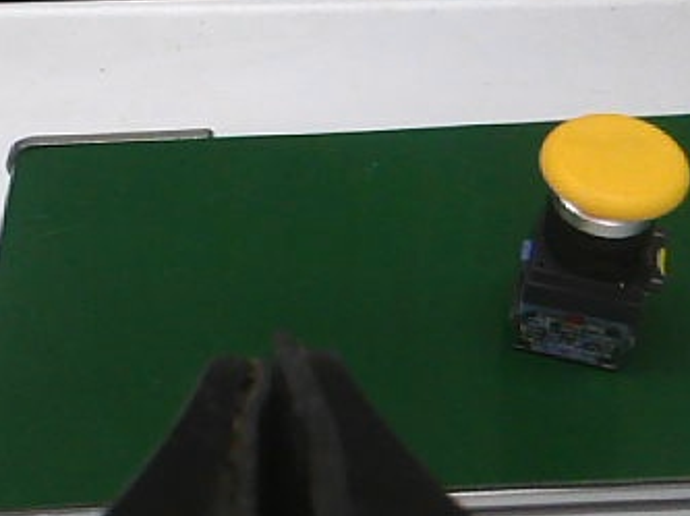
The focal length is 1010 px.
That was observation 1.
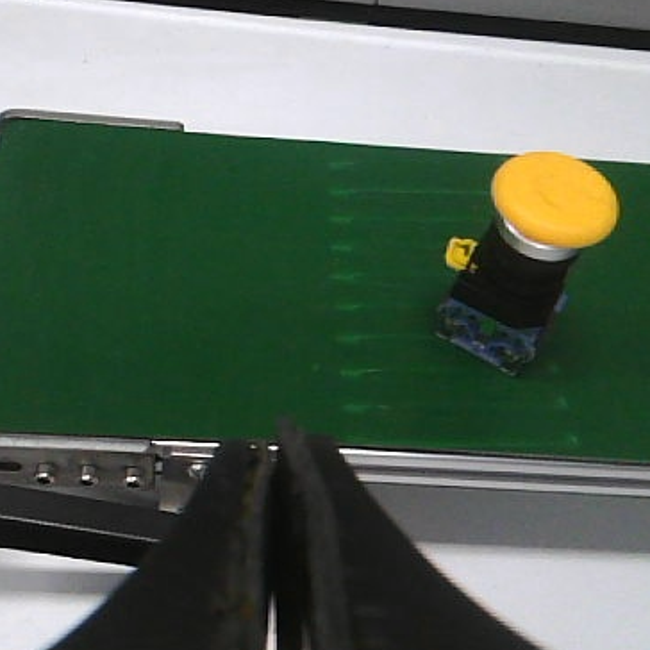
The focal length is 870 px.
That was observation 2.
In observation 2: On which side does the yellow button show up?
right

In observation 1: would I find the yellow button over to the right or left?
right

